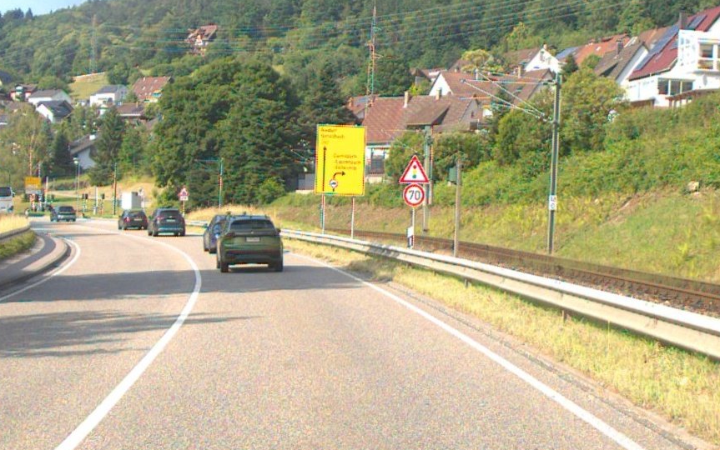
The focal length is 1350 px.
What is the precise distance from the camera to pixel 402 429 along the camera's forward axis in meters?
9.29

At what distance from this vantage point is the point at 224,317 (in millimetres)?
19144

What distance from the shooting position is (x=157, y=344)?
1527 cm

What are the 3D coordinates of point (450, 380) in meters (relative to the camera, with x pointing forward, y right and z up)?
(12.00, 0.81, -1.32)

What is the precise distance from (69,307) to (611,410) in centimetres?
1305

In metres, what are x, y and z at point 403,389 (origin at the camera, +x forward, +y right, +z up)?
(11.48, 0.37, -1.34)

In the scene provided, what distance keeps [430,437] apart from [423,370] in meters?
3.50

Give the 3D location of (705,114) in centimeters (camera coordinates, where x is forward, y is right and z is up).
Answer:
(6464, 1648, 503)

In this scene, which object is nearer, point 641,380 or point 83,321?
point 641,380

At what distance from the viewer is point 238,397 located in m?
11.0

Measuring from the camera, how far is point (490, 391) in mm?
11203

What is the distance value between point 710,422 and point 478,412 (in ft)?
5.79

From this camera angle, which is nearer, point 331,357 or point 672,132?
point 331,357

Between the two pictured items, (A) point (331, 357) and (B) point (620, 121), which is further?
(B) point (620, 121)

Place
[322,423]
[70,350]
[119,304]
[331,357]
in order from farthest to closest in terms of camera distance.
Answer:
[119,304] > [70,350] > [331,357] > [322,423]

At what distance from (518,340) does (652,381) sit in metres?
4.87

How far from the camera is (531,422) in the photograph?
9.66 meters

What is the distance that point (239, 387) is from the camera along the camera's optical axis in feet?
38.1

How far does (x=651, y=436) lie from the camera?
9.13 meters

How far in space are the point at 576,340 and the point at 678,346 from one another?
8.40ft

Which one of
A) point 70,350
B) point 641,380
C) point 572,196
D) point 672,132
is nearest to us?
point 641,380

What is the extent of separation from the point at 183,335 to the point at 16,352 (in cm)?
247

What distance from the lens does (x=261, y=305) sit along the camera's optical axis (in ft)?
71.0
